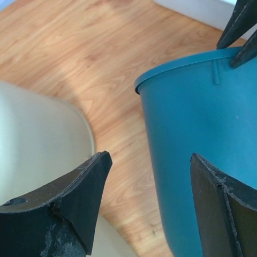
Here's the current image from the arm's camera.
**Question:** how far forward along the gripper's axis is the bin at (234, 123) relative to the finger tips
Report lengths in centimetres. Leave out the unit.
**Answer:** 8.0

**Question:** What is the lateral distance, with direction, from the gripper tips to the bin at (234, 123) in centimetres? Leave out the unit. Use signs: + is right.
**Answer:** 9.2

